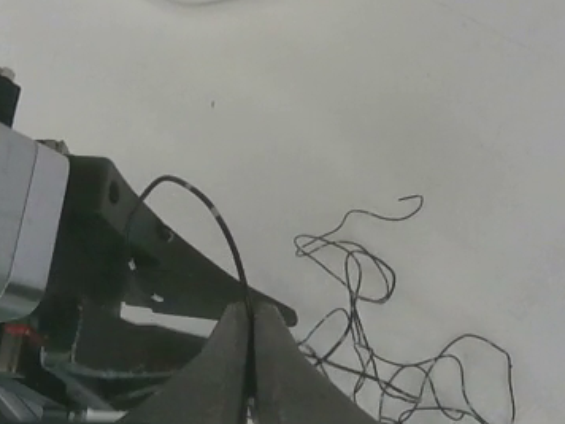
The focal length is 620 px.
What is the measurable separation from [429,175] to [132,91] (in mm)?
279

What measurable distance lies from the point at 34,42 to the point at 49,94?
6.8 cm

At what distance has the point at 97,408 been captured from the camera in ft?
0.77

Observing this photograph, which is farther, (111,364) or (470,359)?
(470,359)

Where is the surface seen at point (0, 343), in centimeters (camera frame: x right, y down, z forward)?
(-9.5, 4.4, 20.2)

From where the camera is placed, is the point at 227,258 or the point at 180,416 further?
the point at 227,258

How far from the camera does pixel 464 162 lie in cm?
47.9

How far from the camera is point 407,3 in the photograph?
1.740 feet

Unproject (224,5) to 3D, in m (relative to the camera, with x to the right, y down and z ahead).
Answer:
(-0.052, -0.188, 0.575)

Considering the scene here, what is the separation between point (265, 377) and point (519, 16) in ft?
1.58

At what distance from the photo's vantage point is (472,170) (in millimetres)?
475

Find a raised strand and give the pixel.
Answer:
[224, 234]

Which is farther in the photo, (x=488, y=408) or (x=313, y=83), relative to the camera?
(x=313, y=83)

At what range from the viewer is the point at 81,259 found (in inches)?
7.51

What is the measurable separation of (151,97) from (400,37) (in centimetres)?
22.4

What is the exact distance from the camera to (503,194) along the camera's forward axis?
464 millimetres

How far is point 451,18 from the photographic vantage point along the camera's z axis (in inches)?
20.35

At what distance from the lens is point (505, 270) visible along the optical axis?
1.468 feet
